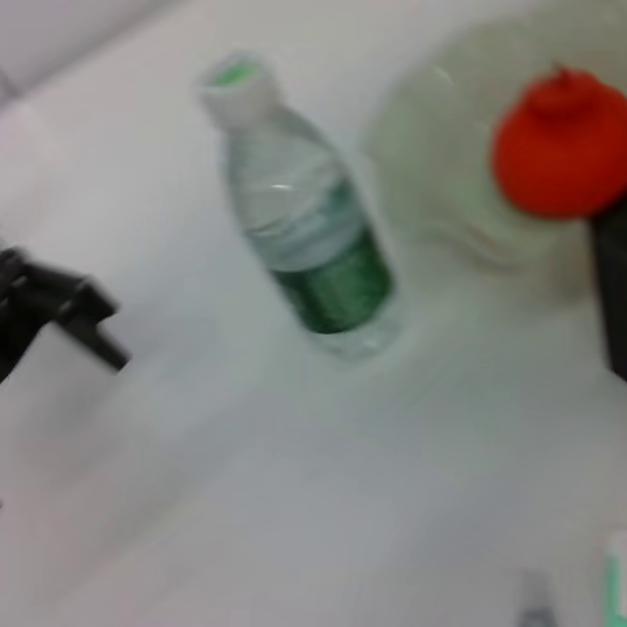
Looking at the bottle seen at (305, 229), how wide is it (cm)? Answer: Something like 5.7 cm.
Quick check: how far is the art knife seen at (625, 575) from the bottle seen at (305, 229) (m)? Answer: I'd say 0.206 m.
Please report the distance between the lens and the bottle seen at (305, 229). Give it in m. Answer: Close to 0.369 m.
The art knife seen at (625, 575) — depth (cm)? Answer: Looks like 33.4 cm.
